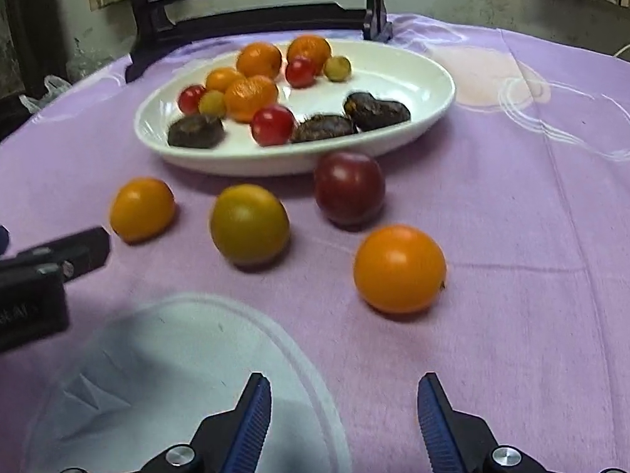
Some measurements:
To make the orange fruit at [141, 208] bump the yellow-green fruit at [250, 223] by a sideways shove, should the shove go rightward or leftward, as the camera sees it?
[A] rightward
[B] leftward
[A]

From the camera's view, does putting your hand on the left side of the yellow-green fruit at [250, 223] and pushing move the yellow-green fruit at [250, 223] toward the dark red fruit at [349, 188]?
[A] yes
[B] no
[A]

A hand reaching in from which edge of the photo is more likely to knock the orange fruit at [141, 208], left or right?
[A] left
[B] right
[A]

